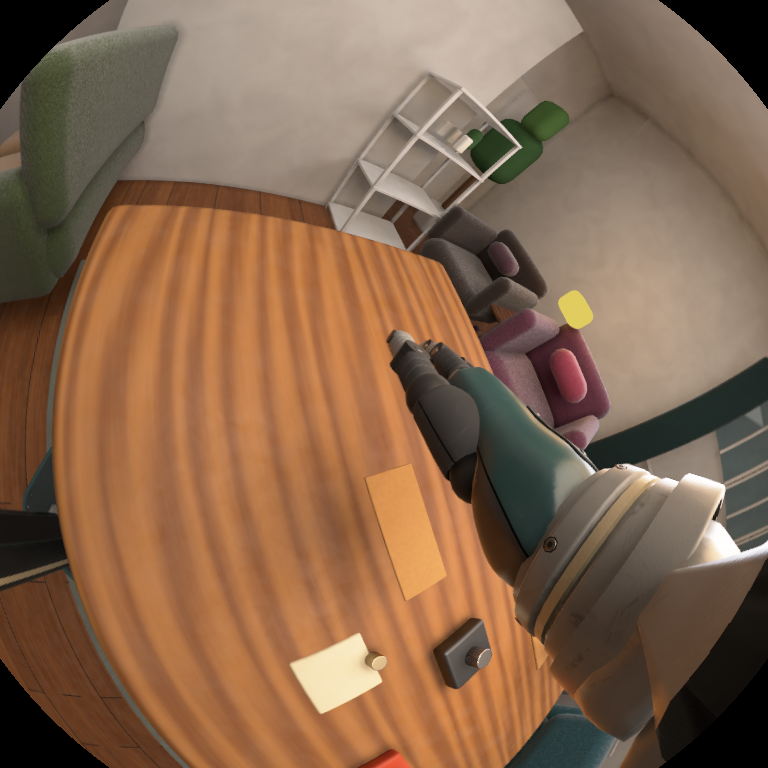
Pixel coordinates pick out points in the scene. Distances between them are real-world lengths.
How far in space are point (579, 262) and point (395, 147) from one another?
215.3 cm

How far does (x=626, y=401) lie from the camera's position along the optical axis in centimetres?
207.1

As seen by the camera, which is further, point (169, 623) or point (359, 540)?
point (359, 540)

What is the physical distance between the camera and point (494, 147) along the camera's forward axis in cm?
186.2

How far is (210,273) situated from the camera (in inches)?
13.39

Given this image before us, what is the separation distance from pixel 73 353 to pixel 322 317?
367 millimetres

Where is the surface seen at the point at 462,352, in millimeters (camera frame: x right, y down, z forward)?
(178, -71, 626)

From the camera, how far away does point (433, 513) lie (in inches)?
15.78

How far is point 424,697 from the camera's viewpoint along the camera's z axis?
0.239m

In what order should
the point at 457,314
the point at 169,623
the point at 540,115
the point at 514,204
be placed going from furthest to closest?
the point at 514,204
the point at 540,115
the point at 457,314
the point at 169,623

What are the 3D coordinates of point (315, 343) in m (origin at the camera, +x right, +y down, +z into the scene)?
(-0.100, -0.059, 0.404)

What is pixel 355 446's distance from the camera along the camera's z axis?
0.374 meters

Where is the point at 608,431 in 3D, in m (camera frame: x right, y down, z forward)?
(2.270, 0.480, 2.225)

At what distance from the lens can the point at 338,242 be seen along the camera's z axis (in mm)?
535

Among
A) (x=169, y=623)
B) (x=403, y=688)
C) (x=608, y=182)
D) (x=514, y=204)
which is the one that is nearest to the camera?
(x=169, y=623)

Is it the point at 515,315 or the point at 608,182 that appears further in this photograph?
the point at 608,182

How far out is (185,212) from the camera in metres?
0.344

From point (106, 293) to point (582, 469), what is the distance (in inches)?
18.68

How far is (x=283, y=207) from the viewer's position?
171.2 cm

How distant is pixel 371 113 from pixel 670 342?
122.60 inches

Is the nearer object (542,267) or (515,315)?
(515,315)

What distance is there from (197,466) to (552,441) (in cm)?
31.2

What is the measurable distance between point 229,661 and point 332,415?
34.0cm
